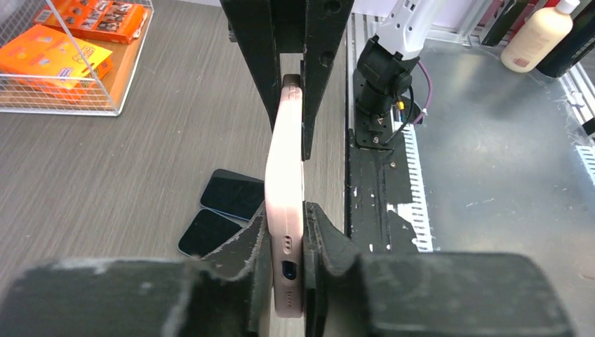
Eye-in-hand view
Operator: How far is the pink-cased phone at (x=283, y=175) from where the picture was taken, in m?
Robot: 0.100
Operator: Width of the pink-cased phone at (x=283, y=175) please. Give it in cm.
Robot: 1.2
